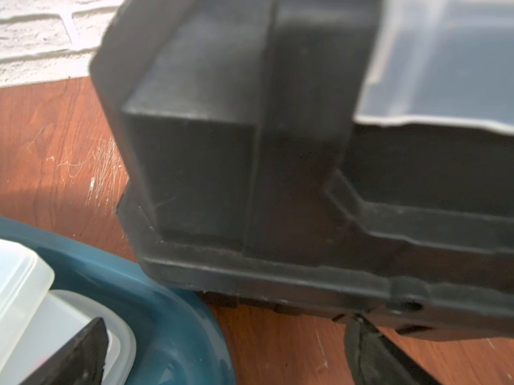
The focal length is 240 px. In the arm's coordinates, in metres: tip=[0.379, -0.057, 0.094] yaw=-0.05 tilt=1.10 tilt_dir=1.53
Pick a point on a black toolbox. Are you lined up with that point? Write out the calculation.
Black toolbox: pixel (232, 129)
Spot straight below the gripper: (231, 355)
Gap right in the picture ~ 0.002 m
Gap up in the picture ~ 0.025 m
Picture right, in the arm's axes = (cos(yaw), sin(yaw)) = (cos(-0.05), sin(-0.05)) = (0.999, -0.050)
Picture up, in the arm's axes = (-sin(yaw), cos(yaw)) = (0.050, 0.999)
Move = gap right * picture right + gap up * picture up = 0.002 * (0.999, -0.050) + 0.025 * (0.050, 0.999) = (0.003, 0.025) m
Goal = tip + move = (0.379, -0.057) + (0.003, 0.025) = (0.382, -0.032) m
Length of the move = sqrt(0.003**2 + 0.025**2) = 0.025 m
Lined up (within 0.02 m)? 0.025 >= 0.02, so no
